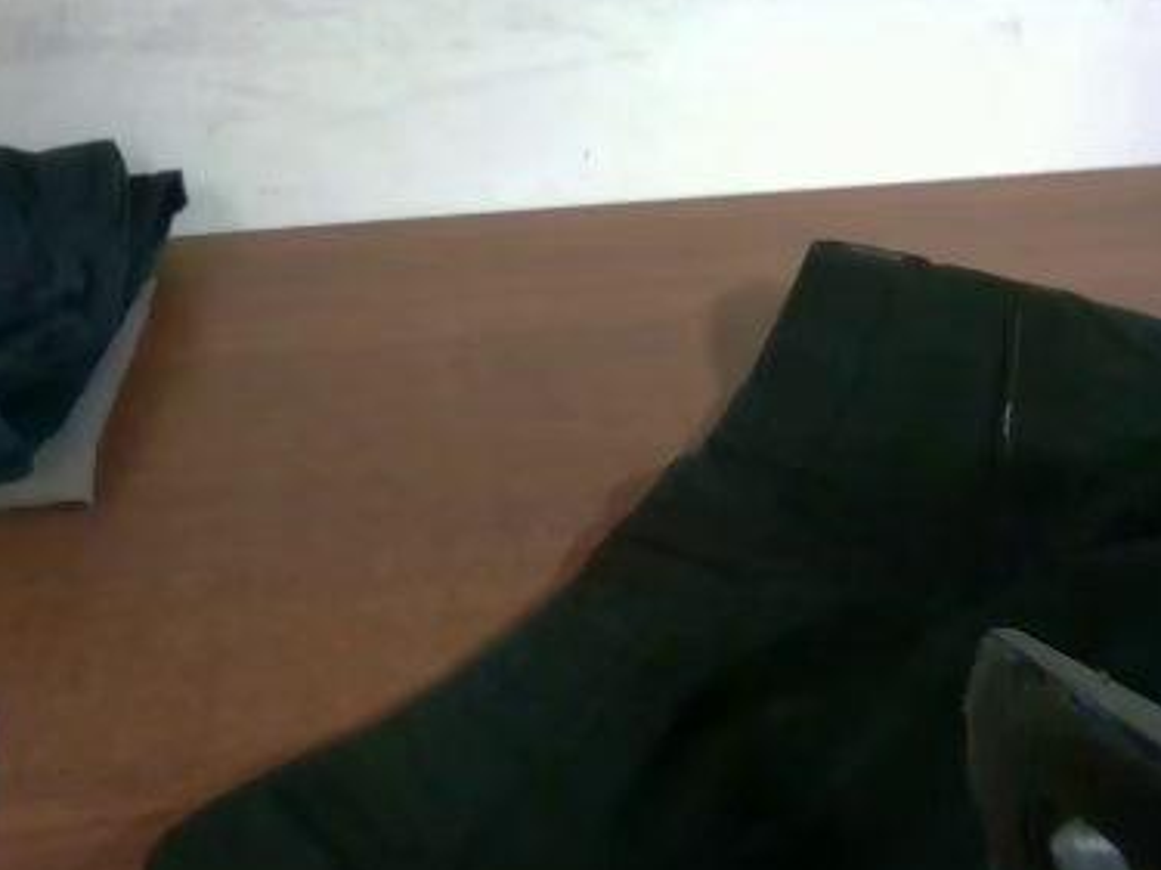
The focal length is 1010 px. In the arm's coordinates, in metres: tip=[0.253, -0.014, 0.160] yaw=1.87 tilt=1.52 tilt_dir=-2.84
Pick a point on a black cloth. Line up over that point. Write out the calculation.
Black cloth: at (945, 546)
Going straight down, the gripper lands: below the image
Offset right in the image ≈ 0.160 m
Offset up in the image ≈ 0.210 m
Image right, in the arm's axes = (cos(yaw), sin(yaw)) = (cos(1.87), sin(1.87)) = (-0.295, 0.956)
Image up, in the arm's axes = (-sin(yaw), cos(yaw)) = (-0.956, -0.295)
Move = offset right × image right + offset up × image up = 0.160 × (-0.295, 0.956) + 0.210 × (-0.956, -0.295) = (-0.248, 0.091) m
New position = tip + move = (0.253, -0.014) + (-0.248, 0.091) = (0.005, 0.077) m
Length of the move = √((-0.248)² + 0.091²) = 0.264 m
Lined up before moving (within 0.02 m)? 0.264 ≥ 0.02, so no
